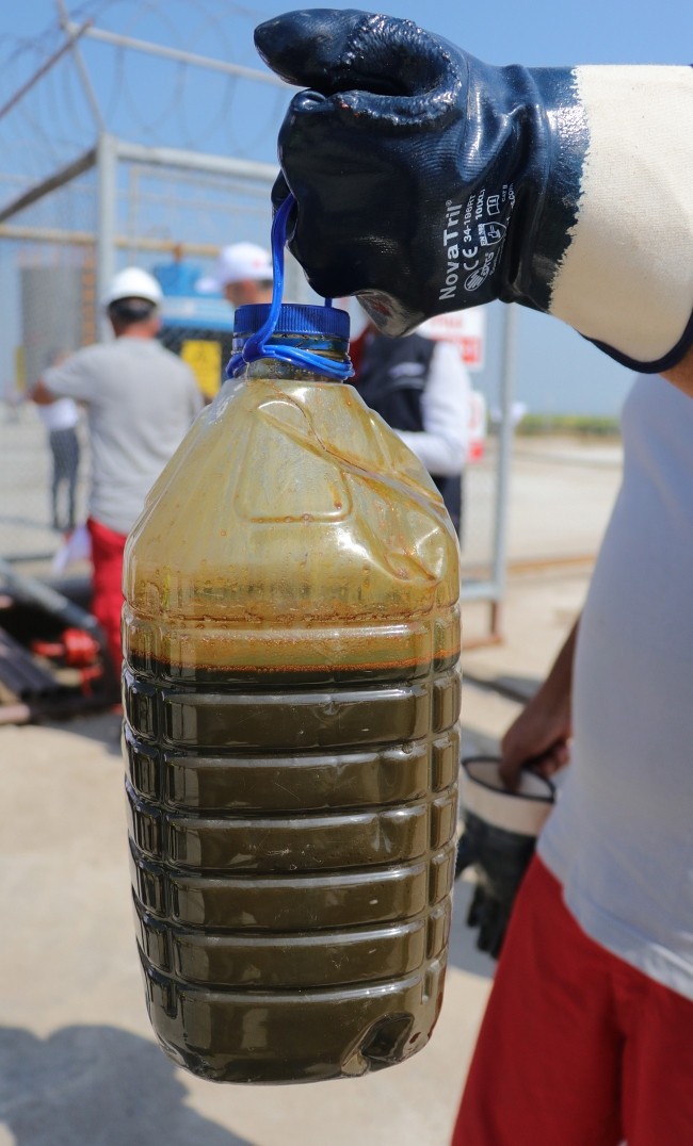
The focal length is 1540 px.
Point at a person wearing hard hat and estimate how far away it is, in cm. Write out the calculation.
Position in the image: (123, 428)
Opposite edges: (116, 673), (137, 267)
Apparent span = √((137 - 116)² + (673 - 267)²) = 407 px
Physical span ≈ 109.9 cm
Distance from the camera = focal length · physical span / apparent span = 1540 · 109.9 / 407 = 415.8 cm
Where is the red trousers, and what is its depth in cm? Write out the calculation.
Position in the image: (108, 586)
Opposite edges: (99, 522), (118, 677)
Apparent span = √((118 - 99)² + (677 - 522)²) = 156 px
Physical span ≈ 43.4 cm
Distance from the camera = focal length · physical span / apparent span = 1540 · 43.4 / 156 = 428.4 cm
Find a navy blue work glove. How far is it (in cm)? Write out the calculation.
Position in the image: (498, 841)
Opposite edges: (488, 953), (498, 762)
Apparent span = √((498 - 488)² + (953 - 762)²) = 191 px
Physical span ≈ 29.2 cm
Distance from the camera = focal length · physical span / apparent span = 1540 · 29.2 / 191 = 235.4 cm
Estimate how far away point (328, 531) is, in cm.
170.8
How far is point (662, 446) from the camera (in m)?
1.985
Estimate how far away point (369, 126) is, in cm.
158.1
